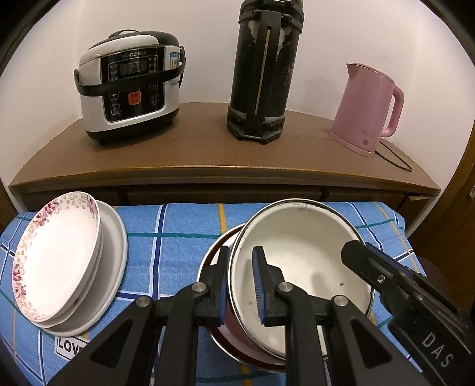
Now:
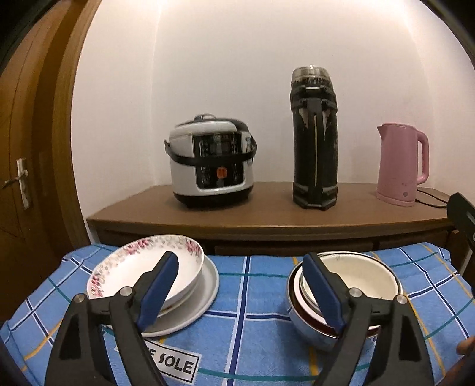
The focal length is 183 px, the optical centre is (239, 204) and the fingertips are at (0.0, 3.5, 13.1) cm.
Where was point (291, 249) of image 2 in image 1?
[217, 193]
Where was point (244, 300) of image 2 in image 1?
[157, 274]
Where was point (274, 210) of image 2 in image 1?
[201, 140]
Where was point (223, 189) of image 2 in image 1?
[137, 118]
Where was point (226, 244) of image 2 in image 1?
[140, 189]
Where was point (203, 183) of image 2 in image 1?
[112, 114]
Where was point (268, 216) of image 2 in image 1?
[192, 148]
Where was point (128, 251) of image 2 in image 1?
[38, 222]
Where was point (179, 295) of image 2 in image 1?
[82, 284]
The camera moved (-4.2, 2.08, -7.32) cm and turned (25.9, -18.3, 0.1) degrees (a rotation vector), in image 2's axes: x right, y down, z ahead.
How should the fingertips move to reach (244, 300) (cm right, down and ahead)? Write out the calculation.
Match in image 1: (157, 274)
Lens distortion: significant, but it mostly cancels in the depth
Corrected for the turn = (157, 274) rotated by (-25.9, 18.3, -0.1) degrees = (206, 383)
Parallax in y = 383 − 300 = 83 px
Pixels from centre = 383 − 204 = 179 px
Depth = (focal length × move down − pixels from centre × move ahead) ÷ parallax = (183 × 2.08 − 179 × (-7.32)) ÷ 83 = (380.64 − (-1310.28)) ÷ 83 = 1690.92 ÷ 83 = 20.4 cm
Right of the camera ≈ 0.7 cm
Down from the camera ≈ 11.8 cm
Offset = (right, down, depth) − fingertips = (0.7, 11.8, 20.4) − (0.0, 3.5, 13.1) = (0.7, 8.3, 7.3) cm
Between the fingers? no
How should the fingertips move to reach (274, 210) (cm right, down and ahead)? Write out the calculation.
Match in image 1: (201, 140)
Lens distortion: too large to triangulate
Depth ≈ 38.5 cm
Right of the camera = (x − centre x) × depth ÷ focal length = (274 − 239) × 38.5 ÷ 183 = 7.4 cm
Down from the camera = (y − centre y) × depth ÷ focal length = (210 − 204) × 38.5 ÷ 183 = 1.3 cm
Offset = (right, down, depth) − fingertips = (7.4, 1.3, 38.5) − (0.0, 3.5, 13.1) = (7.4, -2.2, 25.4) cm
Between the fingers? no
